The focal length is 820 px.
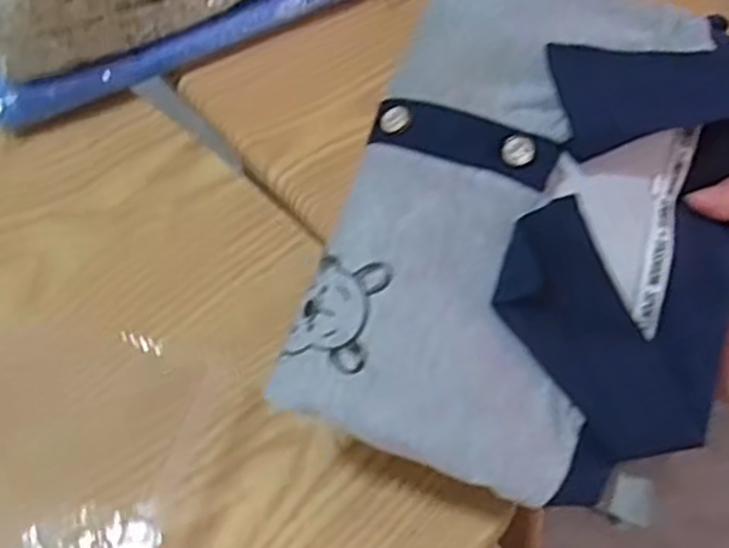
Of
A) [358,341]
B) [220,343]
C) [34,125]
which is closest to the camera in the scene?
[358,341]

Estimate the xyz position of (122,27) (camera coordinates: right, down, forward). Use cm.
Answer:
(-15.6, -15.9, 52.9)

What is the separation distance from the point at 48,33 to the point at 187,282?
0.18 meters

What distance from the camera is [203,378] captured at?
0.42 m

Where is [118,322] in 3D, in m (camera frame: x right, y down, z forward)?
(-0.131, 0.025, 0.445)

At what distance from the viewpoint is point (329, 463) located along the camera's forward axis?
402mm

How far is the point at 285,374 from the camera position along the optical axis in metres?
0.33

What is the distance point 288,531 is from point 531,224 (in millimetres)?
182

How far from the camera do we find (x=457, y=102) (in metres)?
0.33

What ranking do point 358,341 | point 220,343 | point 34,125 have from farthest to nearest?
point 34,125
point 220,343
point 358,341

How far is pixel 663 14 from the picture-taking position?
0.34 meters

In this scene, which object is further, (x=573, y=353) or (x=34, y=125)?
(x=34, y=125)

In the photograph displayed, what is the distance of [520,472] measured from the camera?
32.4cm

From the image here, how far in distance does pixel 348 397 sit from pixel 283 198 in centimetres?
20.8

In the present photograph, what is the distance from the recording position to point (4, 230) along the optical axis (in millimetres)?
490

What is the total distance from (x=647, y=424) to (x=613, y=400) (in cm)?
1.6

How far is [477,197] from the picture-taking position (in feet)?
1.07

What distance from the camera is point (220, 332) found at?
445 millimetres

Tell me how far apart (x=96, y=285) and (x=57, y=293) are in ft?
0.07

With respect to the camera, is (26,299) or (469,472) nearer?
(469,472)

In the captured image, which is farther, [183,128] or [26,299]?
[183,128]

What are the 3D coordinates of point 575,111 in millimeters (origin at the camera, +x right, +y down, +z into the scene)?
(86, -67, 328)

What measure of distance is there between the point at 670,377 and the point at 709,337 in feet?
0.08
